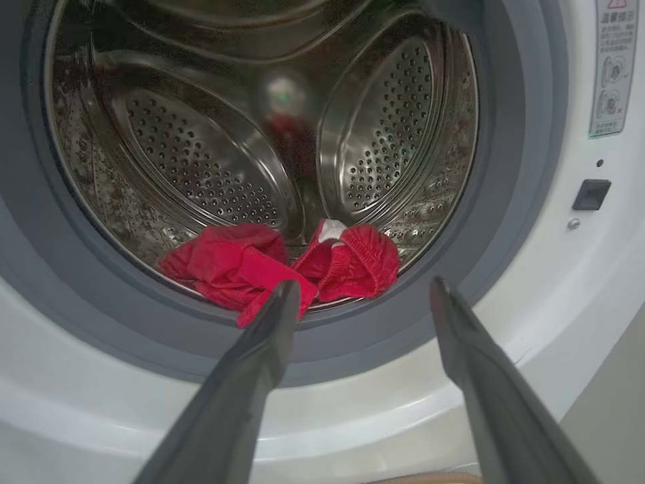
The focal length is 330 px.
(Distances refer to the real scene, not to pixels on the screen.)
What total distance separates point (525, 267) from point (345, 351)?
6.07 inches

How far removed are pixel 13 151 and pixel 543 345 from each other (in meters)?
0.376

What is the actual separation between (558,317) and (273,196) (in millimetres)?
442

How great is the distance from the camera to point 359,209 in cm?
56.9

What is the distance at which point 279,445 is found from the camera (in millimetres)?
288

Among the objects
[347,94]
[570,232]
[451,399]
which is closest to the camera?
[570,232]

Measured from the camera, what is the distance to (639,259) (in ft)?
0.693

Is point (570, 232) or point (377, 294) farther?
point (377, 294)

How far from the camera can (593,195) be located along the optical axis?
7.91 inches

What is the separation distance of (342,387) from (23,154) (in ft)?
0.858

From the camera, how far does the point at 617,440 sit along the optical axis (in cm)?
48.1

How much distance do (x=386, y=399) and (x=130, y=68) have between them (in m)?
0.511

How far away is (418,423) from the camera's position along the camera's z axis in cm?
28.6

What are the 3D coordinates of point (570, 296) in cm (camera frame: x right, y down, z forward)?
(19.9, 4.3, 23.5)

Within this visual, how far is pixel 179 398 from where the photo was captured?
25.6 cm

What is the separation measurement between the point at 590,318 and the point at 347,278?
213 mm

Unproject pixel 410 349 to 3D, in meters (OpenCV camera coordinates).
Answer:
(0.072, 0.089, 0.258)

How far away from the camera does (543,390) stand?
285 mm

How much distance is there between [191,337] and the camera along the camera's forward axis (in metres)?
0.255

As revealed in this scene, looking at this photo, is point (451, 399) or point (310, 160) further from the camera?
point (310, 160)

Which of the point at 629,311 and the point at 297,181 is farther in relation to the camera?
the point at 297,181

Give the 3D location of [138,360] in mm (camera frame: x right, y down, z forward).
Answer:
(-126, 82, 233)

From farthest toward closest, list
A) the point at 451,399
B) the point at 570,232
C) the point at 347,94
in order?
the point at 347,94 > the point at 451,399 > the point at 570,232
